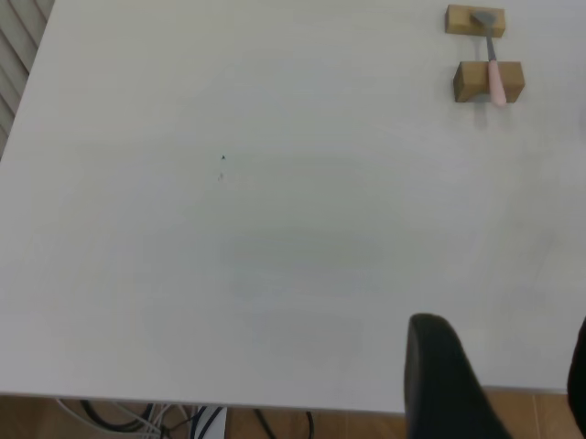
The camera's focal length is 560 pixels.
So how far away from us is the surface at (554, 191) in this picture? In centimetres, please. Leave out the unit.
53.0
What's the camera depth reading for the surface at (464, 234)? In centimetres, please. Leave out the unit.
51.1
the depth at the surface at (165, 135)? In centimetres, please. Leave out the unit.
56.0
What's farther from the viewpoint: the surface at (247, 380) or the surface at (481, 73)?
surface at (481, 73)
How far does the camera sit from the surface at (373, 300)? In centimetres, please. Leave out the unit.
48.4
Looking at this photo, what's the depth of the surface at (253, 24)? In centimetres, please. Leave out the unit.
62.5
